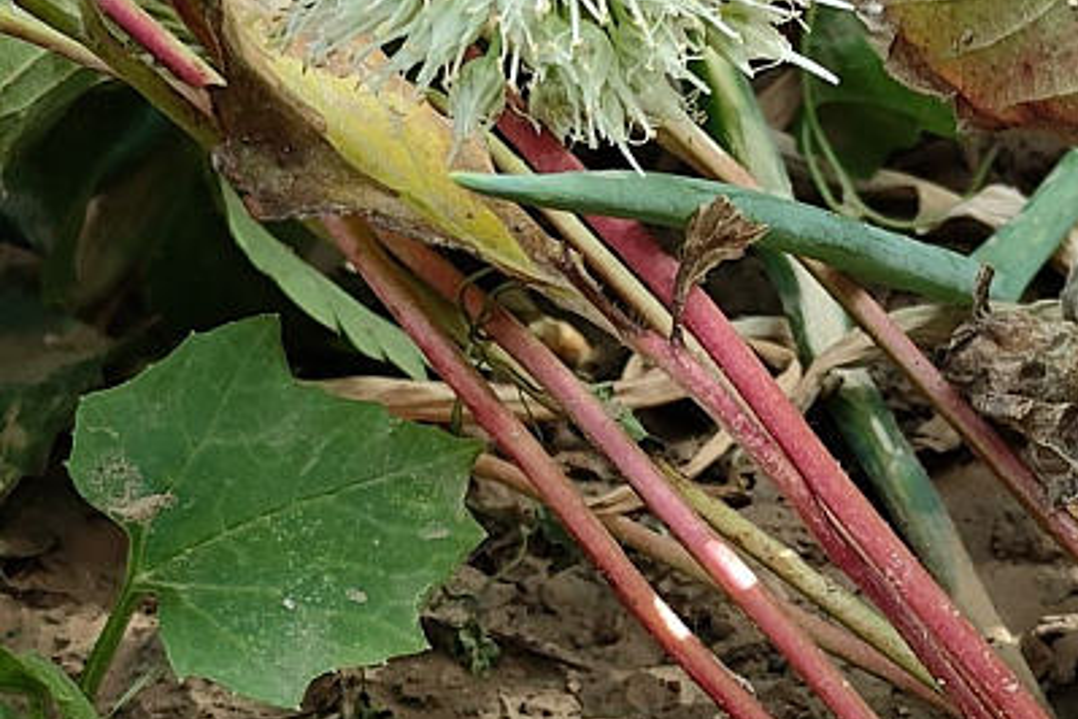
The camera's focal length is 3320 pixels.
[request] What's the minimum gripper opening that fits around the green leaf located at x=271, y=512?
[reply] Just about 1.6 inches.
